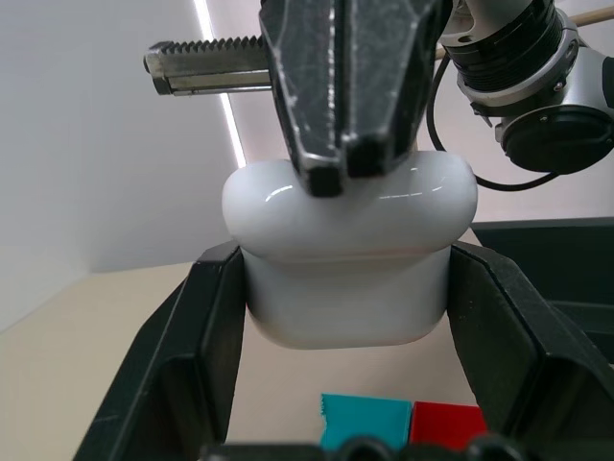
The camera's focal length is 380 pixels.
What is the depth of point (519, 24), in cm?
20.8
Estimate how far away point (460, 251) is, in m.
0.085
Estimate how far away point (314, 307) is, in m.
0.088
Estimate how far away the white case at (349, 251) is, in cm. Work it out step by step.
Real size ≈ 4.4 cm
Edge pixels: (244, 258), (450, 245)
Apparent size = √((450 - 244)² + (258 - 245)²) = 206 px
Distance from the camera = focal length × real size / apparent size = 380 × 4.4 / 206 = 8.1 cm
